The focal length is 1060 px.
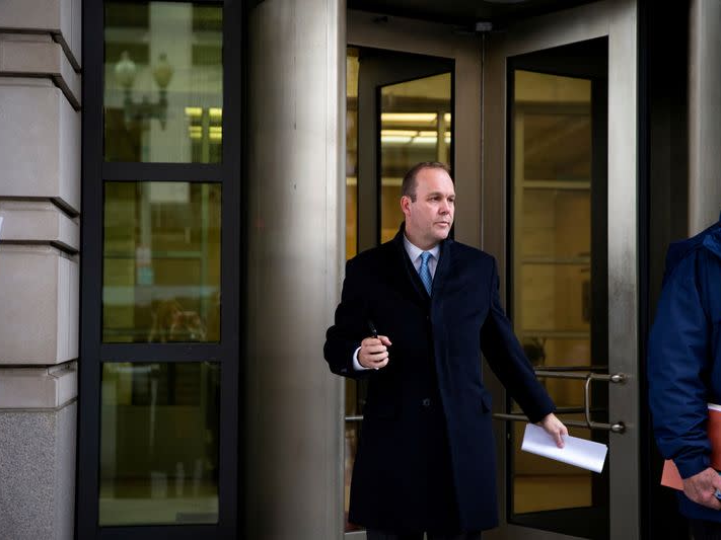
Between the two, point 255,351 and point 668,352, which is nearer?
point 668,352

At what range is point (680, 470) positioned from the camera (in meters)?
3.02

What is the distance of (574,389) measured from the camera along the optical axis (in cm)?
564

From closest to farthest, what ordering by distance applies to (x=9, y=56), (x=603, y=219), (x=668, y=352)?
(x=668, y=352), (x=9, y=56), (x=603, y=219)

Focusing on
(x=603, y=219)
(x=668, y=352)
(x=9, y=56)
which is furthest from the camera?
(x=603, y=219)

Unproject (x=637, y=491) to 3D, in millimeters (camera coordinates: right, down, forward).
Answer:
(1353, 1085, 5154)

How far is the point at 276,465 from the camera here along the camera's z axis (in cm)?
510

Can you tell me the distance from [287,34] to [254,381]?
67.1 inches

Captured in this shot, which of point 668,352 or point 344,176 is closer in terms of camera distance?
point 668,352

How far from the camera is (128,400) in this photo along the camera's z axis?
530cm

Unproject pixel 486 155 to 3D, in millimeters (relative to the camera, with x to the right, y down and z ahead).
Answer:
(682, -622, 5735)

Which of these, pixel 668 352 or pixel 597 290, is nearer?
pixel 668 352

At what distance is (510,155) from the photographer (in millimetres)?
5690

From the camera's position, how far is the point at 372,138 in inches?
219

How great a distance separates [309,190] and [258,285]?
1.88 feet

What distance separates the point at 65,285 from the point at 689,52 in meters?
3.16

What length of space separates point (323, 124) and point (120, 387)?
65.3 inches

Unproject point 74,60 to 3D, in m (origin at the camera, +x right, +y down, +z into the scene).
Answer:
(-1.36, -0.99, 5.04)

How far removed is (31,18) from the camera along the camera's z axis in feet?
15.1

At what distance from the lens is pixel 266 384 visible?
5.17m

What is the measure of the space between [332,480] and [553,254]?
1756 millimetres

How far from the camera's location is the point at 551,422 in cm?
369

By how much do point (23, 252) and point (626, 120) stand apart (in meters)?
2.92
